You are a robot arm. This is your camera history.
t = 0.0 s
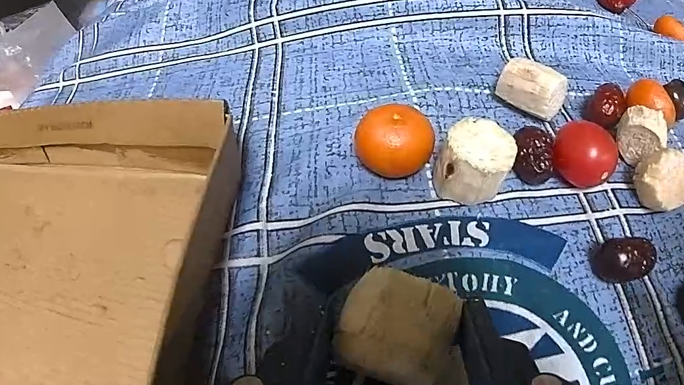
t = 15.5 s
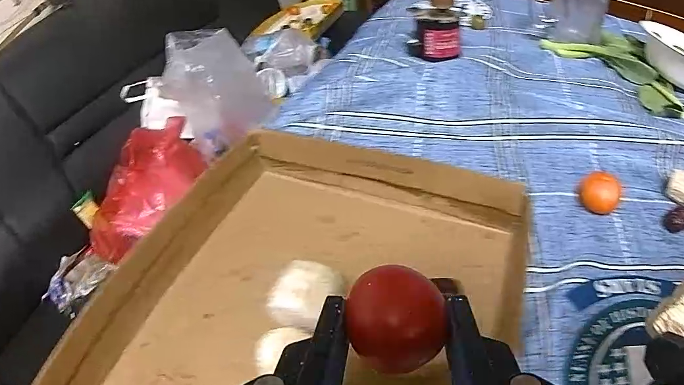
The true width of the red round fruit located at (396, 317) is twenty-eight millimetres.
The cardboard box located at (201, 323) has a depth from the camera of two hundred four millimetres.
